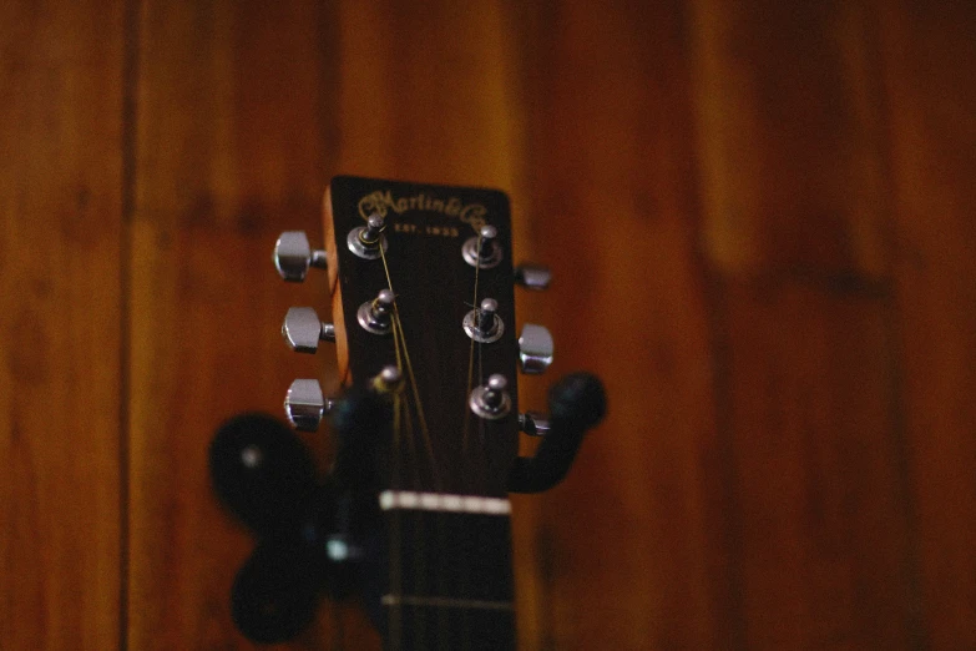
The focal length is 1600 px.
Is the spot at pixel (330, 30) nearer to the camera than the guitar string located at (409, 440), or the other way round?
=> guitar string located at (409, 440)
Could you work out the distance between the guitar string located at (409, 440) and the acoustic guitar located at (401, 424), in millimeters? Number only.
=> 6
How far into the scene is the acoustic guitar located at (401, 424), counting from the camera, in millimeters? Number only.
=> 547
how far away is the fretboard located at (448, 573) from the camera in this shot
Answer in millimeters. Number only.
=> 534
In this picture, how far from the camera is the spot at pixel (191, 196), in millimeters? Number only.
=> 678
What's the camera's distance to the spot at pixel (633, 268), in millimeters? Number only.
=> 719
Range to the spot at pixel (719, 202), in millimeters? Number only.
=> 740
